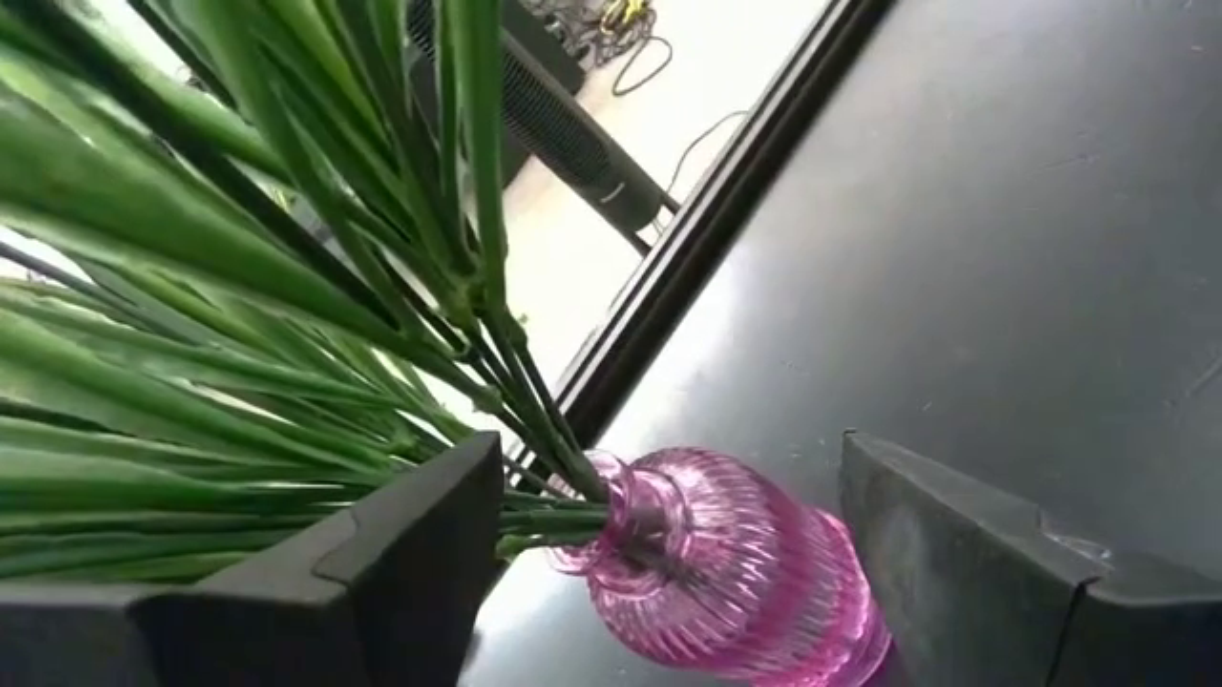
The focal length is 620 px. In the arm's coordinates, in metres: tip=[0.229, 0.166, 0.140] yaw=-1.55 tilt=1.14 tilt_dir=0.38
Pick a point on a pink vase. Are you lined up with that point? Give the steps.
Pink vase: at (718, 565)
Where the gripper would land if lowered vertically: (925, 629)
Error right in the picture ≈ -0.016 m
Error up in the picture ≈ -0.005 m, after correcting for the viewing angle (in raw pixels, the point is above the landing spot)
Picture right, in the arm's axes = (cos(yaw), sin(yaw)) = (cos(-1.55), sin(-1.55)) = (0.021, -1.000)
Picture up, in the arm's axes = (-sin(yaw), cos(yaw)) = (1.000, 0.021)
Move = error right * picture right + error up * picture up = -0.016 * (0.021, -1.000) + (-0.005) * (1.000, 0.021) = (-0.005, 0.016) m
New position = tip + move = (0.229, 0.166) + (-0.005, 0.016) = (0.224, 0.182) m
Length of the move = sqrt((-0.005)^2 + 0.016^2) = 0.017 m
Lined up (within 0.02 m)? 0.017 < 0.02, so yes
